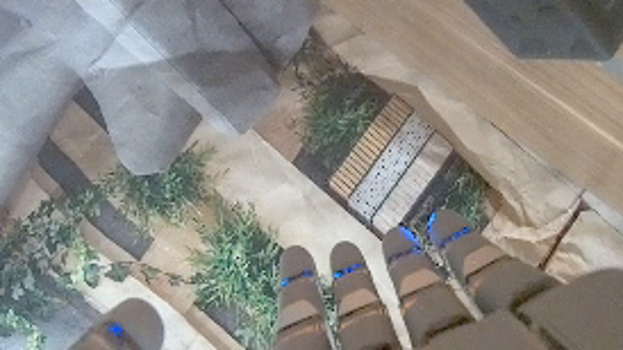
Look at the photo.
### Determine whether point <189, 89> is located at a distance greater than 0.37 m from the camera. True or false?
True.

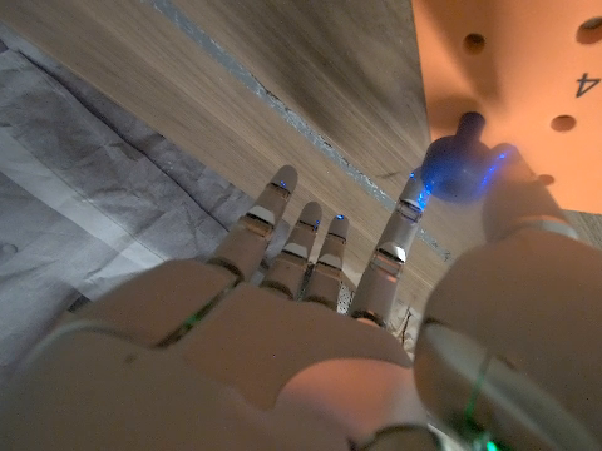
### Determine whether the blue peg at pixel <459, 159> is located at a distance greater than 0.059 m from the camera. True or false?
True.

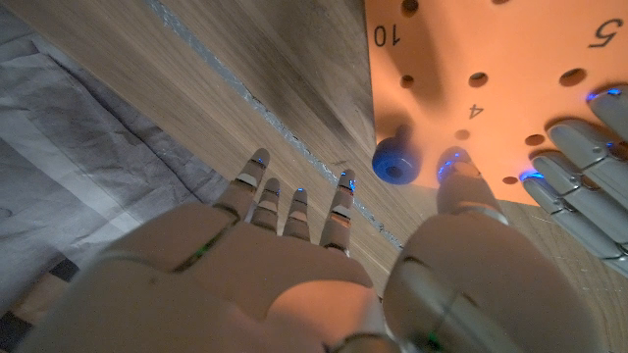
### Determine whether point <366, 57> is located at a distance greater than 0.076 m from the camera. True or false?
True.

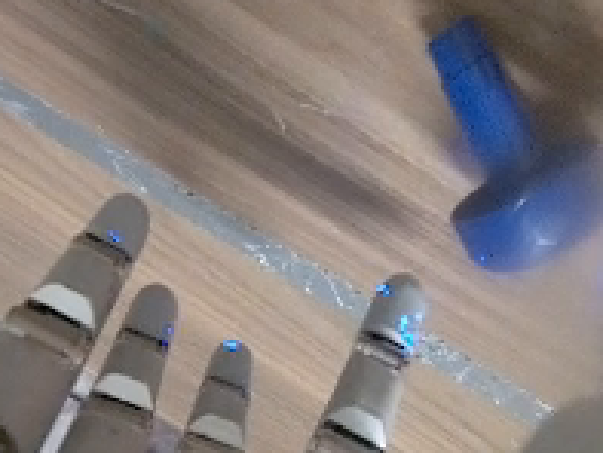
### Determine whether point <494, 384> is located at a distance greater than 0.2 m from the camera. True or false?
True.

